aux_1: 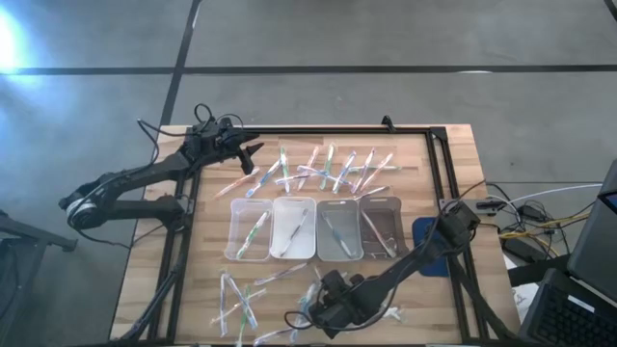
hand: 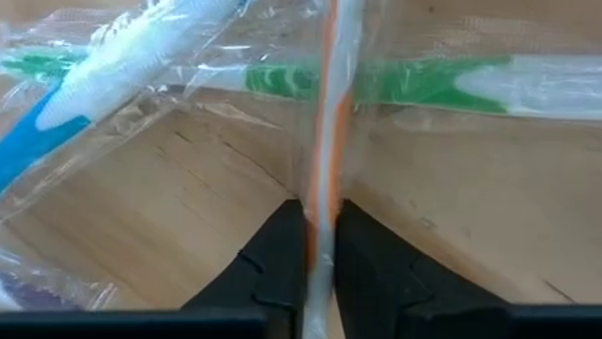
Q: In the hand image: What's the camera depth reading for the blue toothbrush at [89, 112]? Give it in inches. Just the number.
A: 3.9
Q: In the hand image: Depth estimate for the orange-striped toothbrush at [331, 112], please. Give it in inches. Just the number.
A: 3.9
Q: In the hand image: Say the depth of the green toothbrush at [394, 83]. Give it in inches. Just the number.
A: 4.0
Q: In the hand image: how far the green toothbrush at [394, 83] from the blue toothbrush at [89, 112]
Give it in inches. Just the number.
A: 2.8
